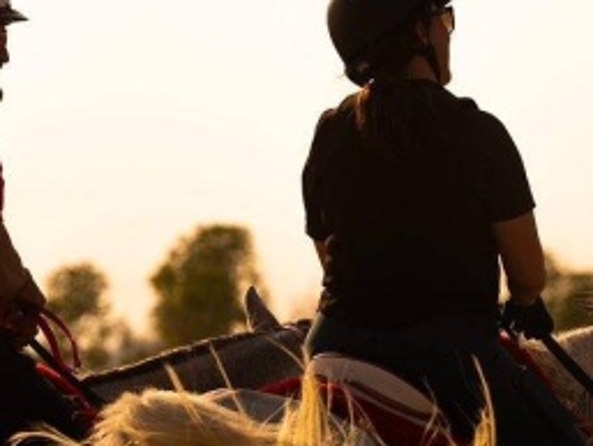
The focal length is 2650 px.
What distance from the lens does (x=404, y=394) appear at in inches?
294

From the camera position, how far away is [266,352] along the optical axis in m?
10.1

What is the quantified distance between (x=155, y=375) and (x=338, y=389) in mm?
2845

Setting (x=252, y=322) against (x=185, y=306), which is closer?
(x=252, y=322)

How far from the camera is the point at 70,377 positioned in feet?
31.8

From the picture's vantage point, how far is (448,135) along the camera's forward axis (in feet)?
24.9

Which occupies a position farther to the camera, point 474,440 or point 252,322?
point 252,322

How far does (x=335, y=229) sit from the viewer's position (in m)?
7.75

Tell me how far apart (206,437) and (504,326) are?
1.93m

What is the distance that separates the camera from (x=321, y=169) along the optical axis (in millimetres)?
7822

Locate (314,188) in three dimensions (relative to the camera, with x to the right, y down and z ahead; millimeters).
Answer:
(55, -103, 7889)

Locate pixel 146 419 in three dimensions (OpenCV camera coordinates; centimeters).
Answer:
(-36, 47, 641)

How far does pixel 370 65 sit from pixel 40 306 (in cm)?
214

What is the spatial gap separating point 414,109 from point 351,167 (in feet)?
0.82

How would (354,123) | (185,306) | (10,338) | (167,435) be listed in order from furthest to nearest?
(185,306) > (10,338) > (354,123) > (167,435)

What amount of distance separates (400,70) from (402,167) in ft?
1.34

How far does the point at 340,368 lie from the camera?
298 inches

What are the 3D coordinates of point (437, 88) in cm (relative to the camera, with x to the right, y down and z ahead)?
(41, -39, 771)

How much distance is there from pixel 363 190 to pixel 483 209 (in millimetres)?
352

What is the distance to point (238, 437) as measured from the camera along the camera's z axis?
640 centimetres

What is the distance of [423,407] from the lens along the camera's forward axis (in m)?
7.47

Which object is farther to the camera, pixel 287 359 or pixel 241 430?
pixel 287 359

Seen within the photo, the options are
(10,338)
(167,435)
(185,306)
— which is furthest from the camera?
(185,306)
